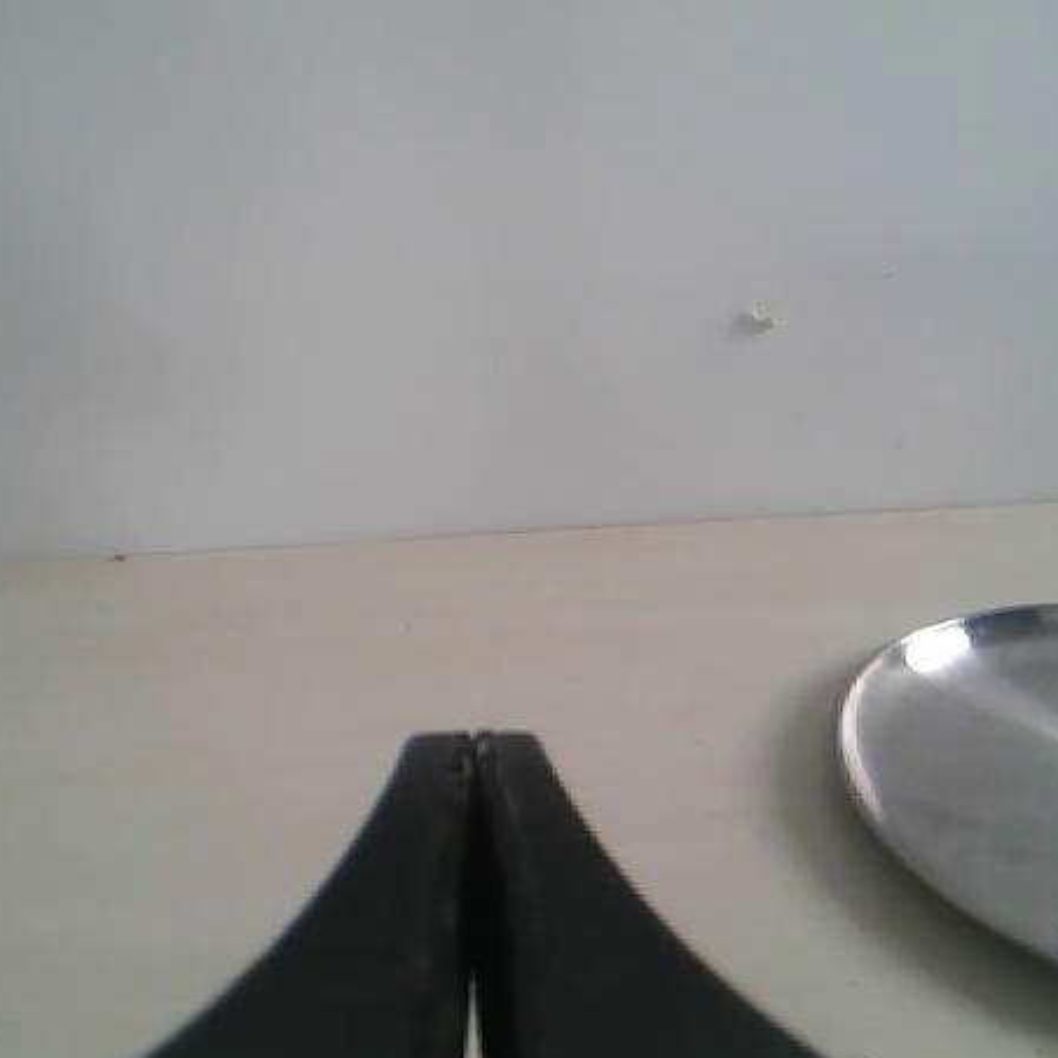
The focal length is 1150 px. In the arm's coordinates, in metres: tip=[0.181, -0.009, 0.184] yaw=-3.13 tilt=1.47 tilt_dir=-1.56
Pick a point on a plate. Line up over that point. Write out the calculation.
Plate: at (1045, 785)
Going straight down, the gripper lands: below the image
Error right in the image ≈ 0.209 m
Error up in the image ≈ 0.263 m
Image right, in the arm's axes = (cos(yaw), sin(yaw)) = (cos(-3.13), sin(-3.13)) = (-1.000, -0.012)
Image up, in the arm's axes = (-sin(yaw), cos(yaw)) = (0.012, -1.000)
Move = error right × image right + error up × image up = 0.209 × (-1.000, -0.012) + 0.263 × (0.012, -1.000) = (-0.206, -0.266) m
Goal = tip + move = (0.181, -0.009) + (-0.206, -0.266) = (-0.025, -0.275) m
Length of the move = √((-0.206)² + (-0.266)²) = 0.336 m
Lined up to begin with (within 0.02 m)? 0.336 ≥ 0.02, so no
